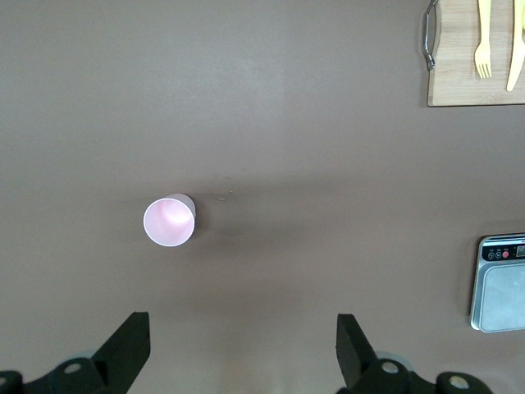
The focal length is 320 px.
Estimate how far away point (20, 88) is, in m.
0.49
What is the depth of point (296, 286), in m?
0.61
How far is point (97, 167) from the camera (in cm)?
53.2
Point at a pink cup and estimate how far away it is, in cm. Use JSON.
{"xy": [170, 217], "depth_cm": 55.5}
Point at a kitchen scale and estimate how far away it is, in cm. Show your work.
Pixel: (498, 297)
Edge pixels: (497, 235), (497, 332)
Apparent span = 332 - 235 = 97 px
Real span ≈ 19.7 cm
Distance from the camera = focal length · real span / apparent span = 320 · 19.7 / 97 = 65.0 cm
